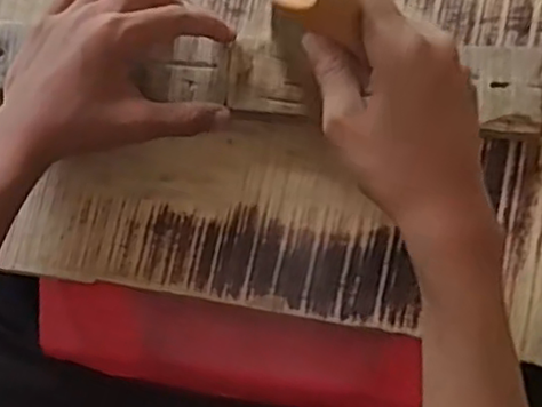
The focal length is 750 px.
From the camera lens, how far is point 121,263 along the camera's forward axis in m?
0.421

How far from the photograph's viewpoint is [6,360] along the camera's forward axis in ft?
1.585

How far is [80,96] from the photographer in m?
0.375

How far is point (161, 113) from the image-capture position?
0.392 m

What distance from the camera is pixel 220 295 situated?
42.6 cm

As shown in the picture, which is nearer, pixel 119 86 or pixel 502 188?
pixel 119 86

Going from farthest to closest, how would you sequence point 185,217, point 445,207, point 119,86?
point 185,217 > point 119,86 > point 445,207

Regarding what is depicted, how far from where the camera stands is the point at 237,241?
0.432 m

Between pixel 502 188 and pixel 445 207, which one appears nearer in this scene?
pixel 445 207

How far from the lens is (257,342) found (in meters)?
0.439

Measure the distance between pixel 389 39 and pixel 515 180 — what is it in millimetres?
157

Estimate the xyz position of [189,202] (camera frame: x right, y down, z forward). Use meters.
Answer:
(-0.048, 0.000, 0.434)

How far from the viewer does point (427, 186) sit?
33.8 centimetres

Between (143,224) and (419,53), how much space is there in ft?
0.585

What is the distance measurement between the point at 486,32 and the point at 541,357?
0.619 ft

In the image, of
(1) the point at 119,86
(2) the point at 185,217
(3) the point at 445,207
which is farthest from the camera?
(2) the point at 185,217

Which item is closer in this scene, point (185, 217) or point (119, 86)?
point (119, 86)

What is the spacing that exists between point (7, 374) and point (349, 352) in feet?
0.745

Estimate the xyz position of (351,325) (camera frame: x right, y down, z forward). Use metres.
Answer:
(0.043, 0.069, 0.431)

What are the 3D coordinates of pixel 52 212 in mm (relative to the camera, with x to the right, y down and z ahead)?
(-127, 5, 421)

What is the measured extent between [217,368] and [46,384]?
0.130m

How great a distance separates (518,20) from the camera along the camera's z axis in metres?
0.478

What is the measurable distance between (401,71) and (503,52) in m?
0.133
